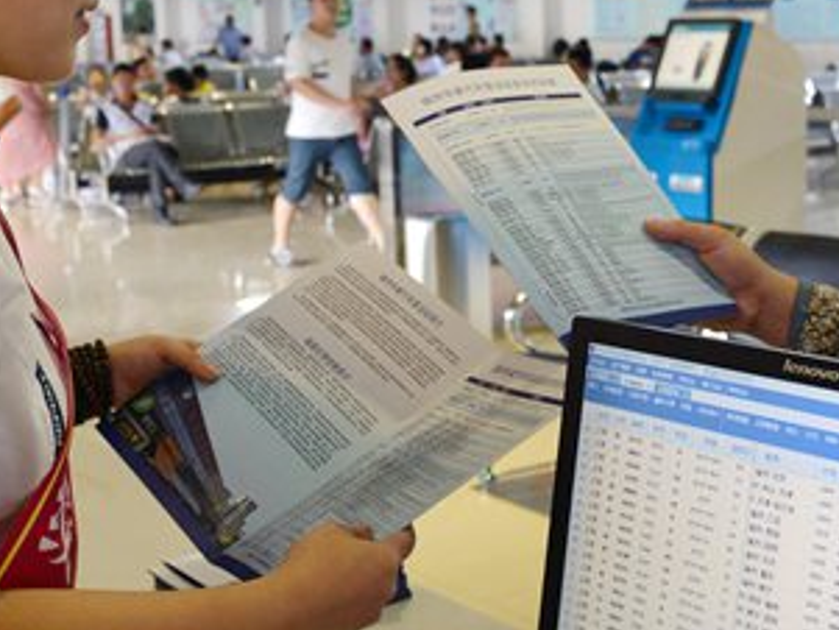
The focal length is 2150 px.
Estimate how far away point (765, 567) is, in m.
1.02
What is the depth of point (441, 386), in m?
1.31
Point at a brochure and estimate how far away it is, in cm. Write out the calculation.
Pixel: (327, 416)
Endpoints: (143, 478), (561, 366)
Span in pixels = √((561 − 143)² + (478 − 366)²) = 433 px
Physical span ≈ 26.7 cm
Distance = focal length × physical span / span in pixels = 2150 × 26.7 / 433 = 132.6 cm
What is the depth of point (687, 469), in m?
1.06
